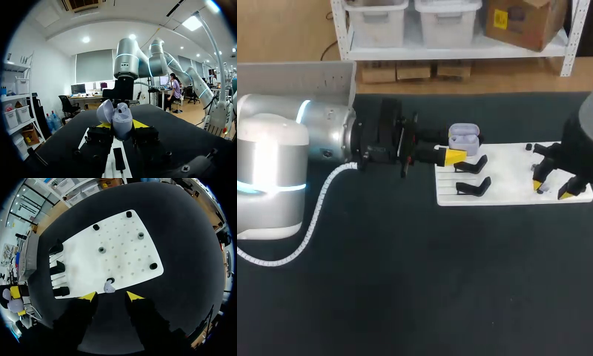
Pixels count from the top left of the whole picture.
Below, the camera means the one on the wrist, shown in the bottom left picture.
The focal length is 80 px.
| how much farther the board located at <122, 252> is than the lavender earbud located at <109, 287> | 0.03 metres. |
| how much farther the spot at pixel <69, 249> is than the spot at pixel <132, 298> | 0.09 metres. |
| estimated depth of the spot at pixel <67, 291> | 0.16 metres. |
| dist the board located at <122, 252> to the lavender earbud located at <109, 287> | 0.07 metres. |
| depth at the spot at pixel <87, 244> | 0.17 metres. |
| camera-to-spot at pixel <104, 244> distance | 0.16 metres. |
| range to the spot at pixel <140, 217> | 0.15 metres. |
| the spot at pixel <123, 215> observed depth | 0.16 metres. |
